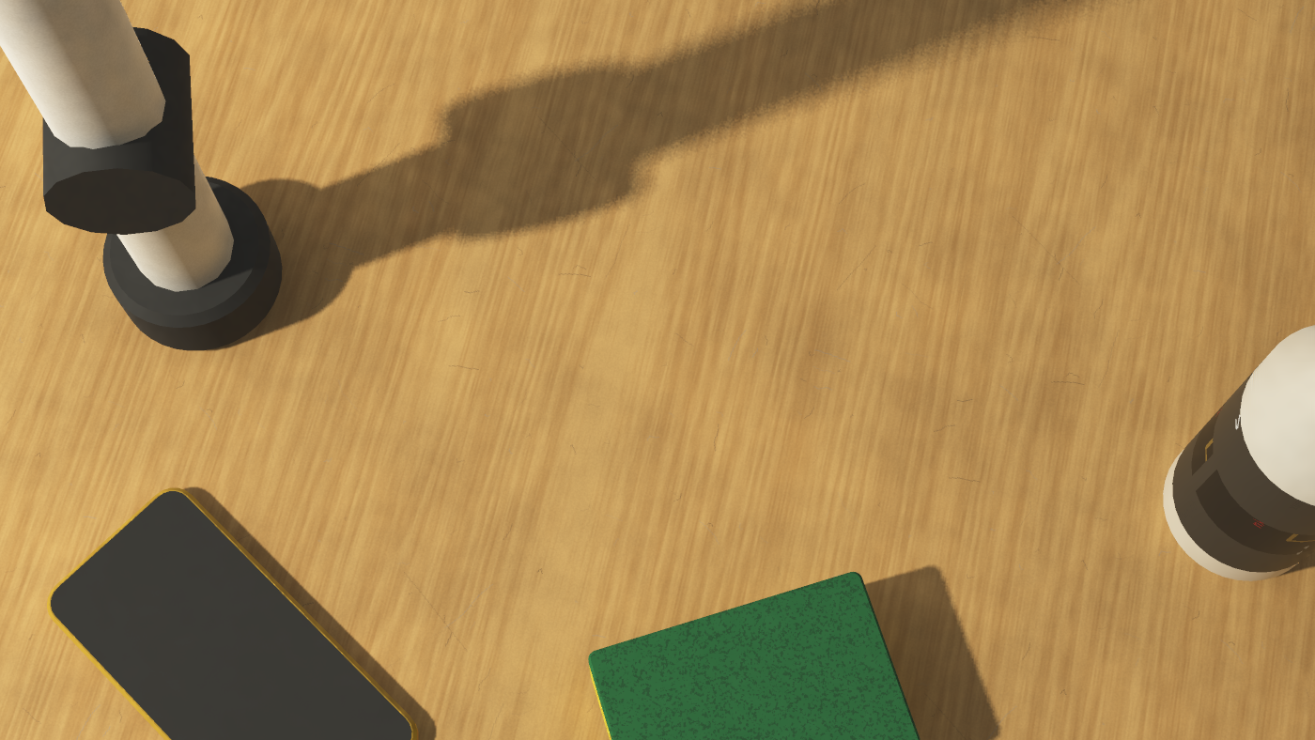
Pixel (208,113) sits 83.3 cm from the camera.
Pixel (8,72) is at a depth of 84.0 cm.
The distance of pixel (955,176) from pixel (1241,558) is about 21.1 cm.
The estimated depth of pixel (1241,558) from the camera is 73.4 cm.
